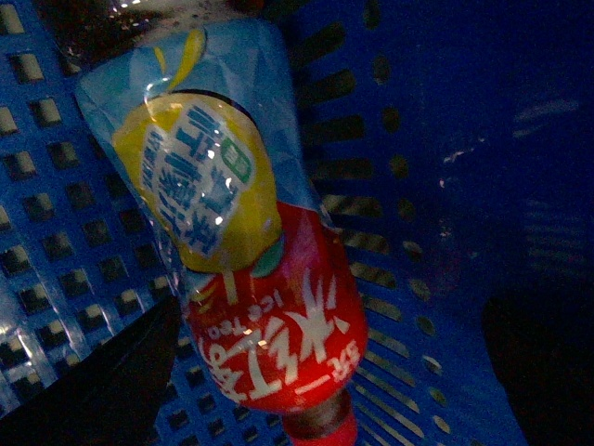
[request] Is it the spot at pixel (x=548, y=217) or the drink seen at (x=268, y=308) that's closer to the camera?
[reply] spot at pixel (x=548, y=217)
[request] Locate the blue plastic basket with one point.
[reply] (x=57, y=186)
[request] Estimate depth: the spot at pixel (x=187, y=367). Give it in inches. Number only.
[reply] 6.3
